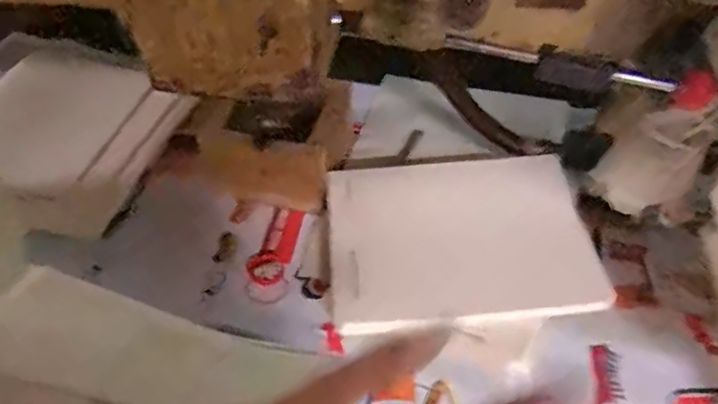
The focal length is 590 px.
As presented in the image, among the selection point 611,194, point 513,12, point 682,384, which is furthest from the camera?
point 611,194

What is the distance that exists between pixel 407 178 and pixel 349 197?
5.8 centimetres

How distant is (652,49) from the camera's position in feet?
1.435

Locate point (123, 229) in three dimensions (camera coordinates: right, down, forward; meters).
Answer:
(-0.219, 0.025, 0.548)

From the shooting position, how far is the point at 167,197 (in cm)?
56.7

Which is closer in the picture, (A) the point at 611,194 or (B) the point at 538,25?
(B) the point at 538,25

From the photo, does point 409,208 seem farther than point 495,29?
Yes

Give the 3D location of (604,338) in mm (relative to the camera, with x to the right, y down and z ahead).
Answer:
(205, 114, 491)

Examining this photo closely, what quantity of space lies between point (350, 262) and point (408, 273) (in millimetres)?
55

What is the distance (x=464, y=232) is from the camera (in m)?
0.552

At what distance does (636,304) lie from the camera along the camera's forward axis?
1.684 ft

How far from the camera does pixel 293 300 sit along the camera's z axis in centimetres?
52.5

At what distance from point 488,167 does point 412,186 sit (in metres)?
0.074

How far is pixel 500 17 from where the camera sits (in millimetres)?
424

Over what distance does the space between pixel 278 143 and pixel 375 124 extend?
13.7 cm

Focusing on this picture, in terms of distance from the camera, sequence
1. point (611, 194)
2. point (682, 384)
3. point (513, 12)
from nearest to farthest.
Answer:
point (513, 12), point (682, 384), point (611, 194)

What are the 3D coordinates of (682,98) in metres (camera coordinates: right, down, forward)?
(0.249, -0.080, 0.453)

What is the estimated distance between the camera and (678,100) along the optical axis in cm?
45.5

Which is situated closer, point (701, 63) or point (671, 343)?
point (701, 63)

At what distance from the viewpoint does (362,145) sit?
2.141ft

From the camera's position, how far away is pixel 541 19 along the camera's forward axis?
427mm

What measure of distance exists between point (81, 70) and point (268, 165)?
0.841 feet

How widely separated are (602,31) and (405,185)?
215 mm
